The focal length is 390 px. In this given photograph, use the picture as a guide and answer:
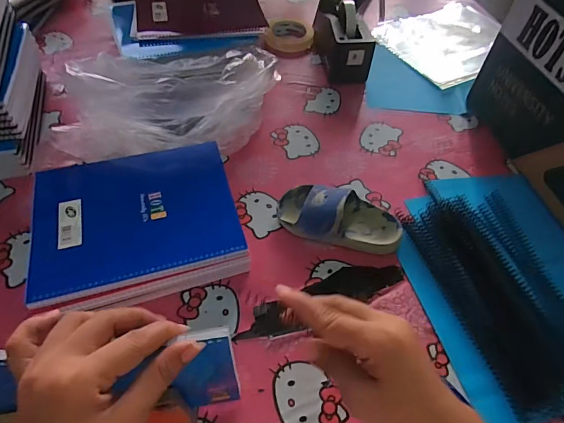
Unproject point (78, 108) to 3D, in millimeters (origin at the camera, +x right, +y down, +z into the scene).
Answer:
(-320, -162, 621)

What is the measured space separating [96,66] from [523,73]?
677 millimetres

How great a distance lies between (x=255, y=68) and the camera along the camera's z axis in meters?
0.66

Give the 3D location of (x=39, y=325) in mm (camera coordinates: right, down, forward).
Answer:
(-159, 75, 264)

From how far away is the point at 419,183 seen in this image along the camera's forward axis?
640 mm

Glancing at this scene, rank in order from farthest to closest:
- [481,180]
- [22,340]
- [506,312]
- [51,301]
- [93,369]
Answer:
[481,180], [506,312], [51,301], [22,340], [93,369]

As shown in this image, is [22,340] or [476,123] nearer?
[22,340]

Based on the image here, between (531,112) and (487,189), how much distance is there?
139 millimetres

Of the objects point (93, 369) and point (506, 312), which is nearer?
point (93, 369)

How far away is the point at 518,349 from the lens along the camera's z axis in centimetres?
47.5

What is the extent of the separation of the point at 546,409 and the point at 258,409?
32.0 centimetres

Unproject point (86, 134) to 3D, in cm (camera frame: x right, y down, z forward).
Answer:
(-29.7, -11.7, 60.2)

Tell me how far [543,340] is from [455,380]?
12.8 centimetres

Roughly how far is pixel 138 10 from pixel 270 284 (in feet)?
2.08

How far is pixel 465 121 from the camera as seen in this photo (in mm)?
738

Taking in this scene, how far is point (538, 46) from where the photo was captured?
0.59 meters

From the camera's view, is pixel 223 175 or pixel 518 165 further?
pixel 518 165

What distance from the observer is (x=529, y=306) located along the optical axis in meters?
0.51

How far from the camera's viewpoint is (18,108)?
22.73 inches

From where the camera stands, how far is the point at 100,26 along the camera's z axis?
36.11 inches

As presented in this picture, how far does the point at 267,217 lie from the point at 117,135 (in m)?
0.26

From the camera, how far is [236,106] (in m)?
0.66

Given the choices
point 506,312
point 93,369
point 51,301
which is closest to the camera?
point 93,369
